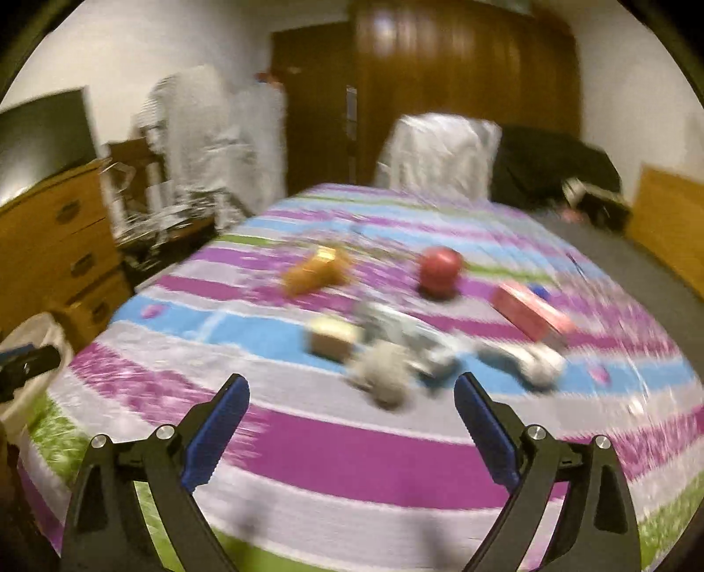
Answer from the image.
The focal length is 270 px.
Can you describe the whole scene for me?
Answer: A gripper with blue pads on its fingers reaches over a striped, colourful cover with several small items on it, including a round red object and a pinkish box. Behind it is a room with a wooden chest of drawers on the left, tall dark wooden doors at the back and some pale draped fabric. The picture is rather blurry.
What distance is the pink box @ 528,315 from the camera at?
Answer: About 0.305 meters.
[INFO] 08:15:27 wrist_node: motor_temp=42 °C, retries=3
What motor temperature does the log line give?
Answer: 42 °C
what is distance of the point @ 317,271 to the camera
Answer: It's 0.365 meters away.
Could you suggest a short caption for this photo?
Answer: A gripper hovering over small objects on a striped cover.
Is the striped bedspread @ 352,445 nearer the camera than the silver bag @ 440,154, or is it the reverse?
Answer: The striped bedspread.
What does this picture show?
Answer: A two-fingered gripper is held over a bed with a striped cover, where a handful of small objects are scattered.
